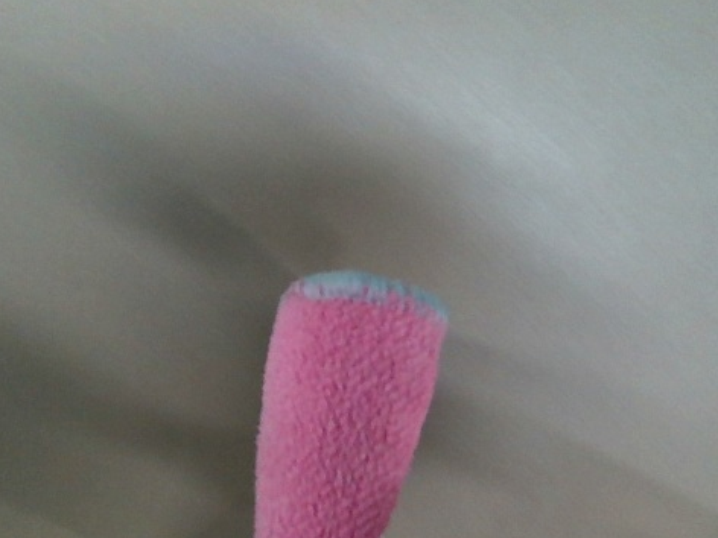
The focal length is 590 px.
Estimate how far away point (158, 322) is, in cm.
19.7
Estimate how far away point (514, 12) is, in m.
0.17
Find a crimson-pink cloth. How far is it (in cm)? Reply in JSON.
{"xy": [350, 371], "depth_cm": 11.7}
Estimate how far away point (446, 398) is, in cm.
19.8
